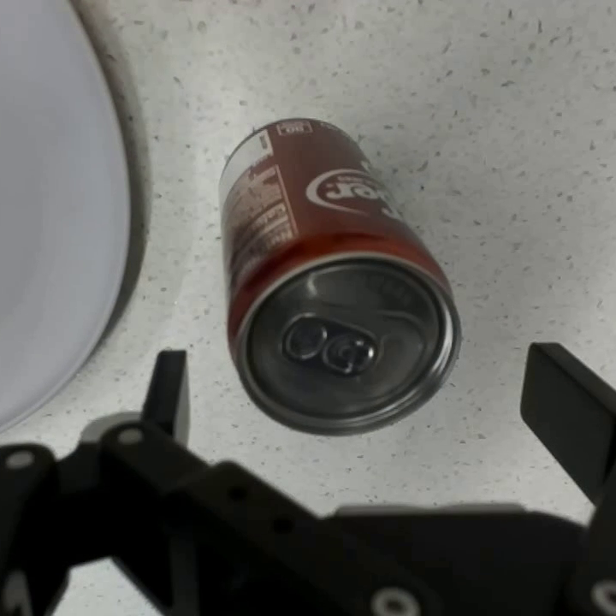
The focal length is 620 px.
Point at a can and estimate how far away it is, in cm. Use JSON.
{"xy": [331, 281], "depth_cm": 14.0}
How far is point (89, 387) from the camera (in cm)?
28.3
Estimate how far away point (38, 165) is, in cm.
22.2
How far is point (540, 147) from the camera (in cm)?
23.4
